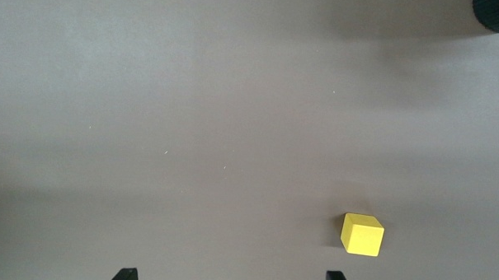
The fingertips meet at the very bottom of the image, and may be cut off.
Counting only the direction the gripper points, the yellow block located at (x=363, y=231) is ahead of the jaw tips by 0.318 meters.
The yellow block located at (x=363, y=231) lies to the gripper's right.
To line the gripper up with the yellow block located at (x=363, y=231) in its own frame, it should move 0.179 meters to the right and 0.085 meters down.
